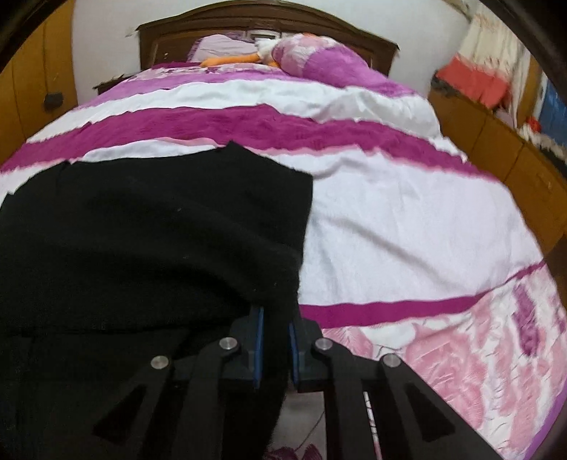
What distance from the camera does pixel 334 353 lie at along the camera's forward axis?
0.063m

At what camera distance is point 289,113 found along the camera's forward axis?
0.363 meters

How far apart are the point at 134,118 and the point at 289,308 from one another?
440 mm

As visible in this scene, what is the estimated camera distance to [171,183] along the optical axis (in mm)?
169

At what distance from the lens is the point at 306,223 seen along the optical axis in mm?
166

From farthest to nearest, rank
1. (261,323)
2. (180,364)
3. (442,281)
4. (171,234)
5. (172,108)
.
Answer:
1. (172,108)
2. (442,281)
3. (171,234)
4. (261,323)
5. (180,364)

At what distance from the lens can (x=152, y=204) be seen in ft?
0.393

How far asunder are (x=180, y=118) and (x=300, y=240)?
29.6cm

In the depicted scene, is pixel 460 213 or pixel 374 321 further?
pixel 460 213

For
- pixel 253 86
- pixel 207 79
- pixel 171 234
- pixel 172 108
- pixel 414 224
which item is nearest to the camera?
pixel 171 234

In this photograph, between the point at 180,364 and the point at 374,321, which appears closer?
the point at 180,364

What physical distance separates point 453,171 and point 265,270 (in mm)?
386

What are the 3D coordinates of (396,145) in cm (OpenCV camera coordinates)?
(18.4, -13.8, 30.7)

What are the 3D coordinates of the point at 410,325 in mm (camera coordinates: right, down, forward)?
(86, 62, 119)

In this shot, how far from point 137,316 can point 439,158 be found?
1.605 feet

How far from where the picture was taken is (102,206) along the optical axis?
4.77 inches

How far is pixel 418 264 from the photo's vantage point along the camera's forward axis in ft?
0.502

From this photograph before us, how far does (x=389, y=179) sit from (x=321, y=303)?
17.3 cm

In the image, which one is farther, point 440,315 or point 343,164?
point 343,164

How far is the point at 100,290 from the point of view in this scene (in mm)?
85

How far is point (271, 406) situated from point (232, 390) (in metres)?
0.034

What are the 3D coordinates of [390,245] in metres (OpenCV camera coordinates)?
(0.086, 0.011, 0.163)

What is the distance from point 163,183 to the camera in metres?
0.168
